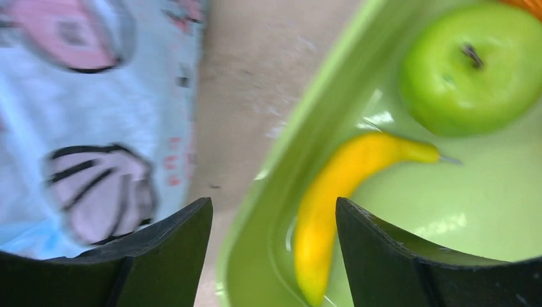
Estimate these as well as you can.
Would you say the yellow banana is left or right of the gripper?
Right
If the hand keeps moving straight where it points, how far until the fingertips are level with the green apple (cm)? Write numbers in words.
Five centimetres
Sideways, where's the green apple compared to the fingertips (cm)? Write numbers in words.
Eleven centimetres to the right
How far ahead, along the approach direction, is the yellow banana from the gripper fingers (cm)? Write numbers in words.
Six centimetres
